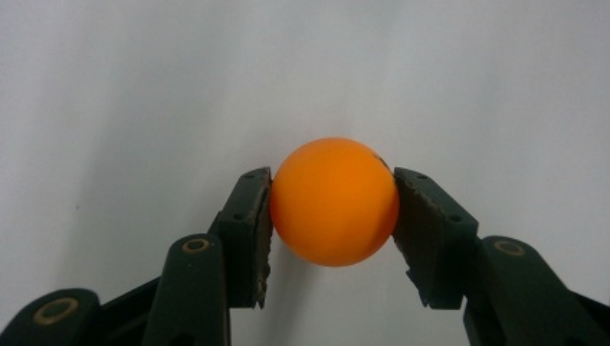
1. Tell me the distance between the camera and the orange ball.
74 millimeters
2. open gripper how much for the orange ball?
34 millimeters
